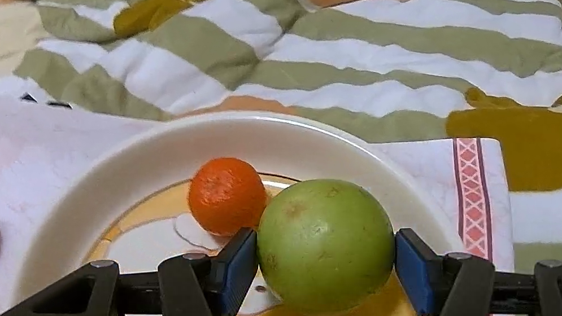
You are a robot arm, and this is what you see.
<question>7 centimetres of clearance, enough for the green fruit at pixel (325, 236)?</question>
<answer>Yes.</answer>
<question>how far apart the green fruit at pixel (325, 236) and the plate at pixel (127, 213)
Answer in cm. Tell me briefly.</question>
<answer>Estimated: 12.6 centimetres.</answer>
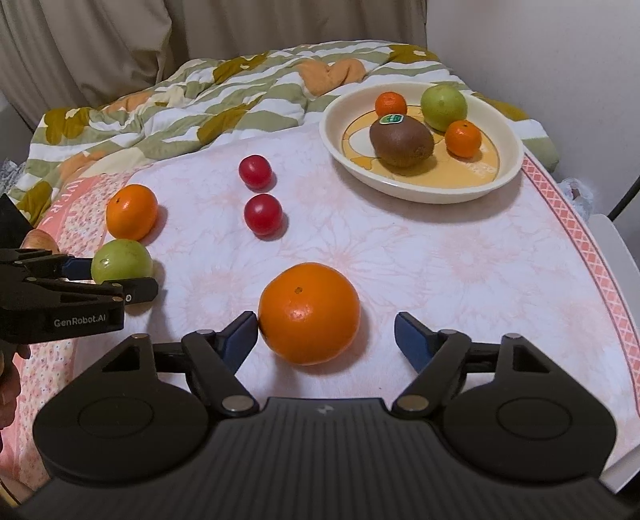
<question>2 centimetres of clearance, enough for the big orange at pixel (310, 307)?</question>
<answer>No.</answer>
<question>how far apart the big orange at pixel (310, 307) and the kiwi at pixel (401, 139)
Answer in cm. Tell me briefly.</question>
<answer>Estimated: 16.3 centimetres.</answer>
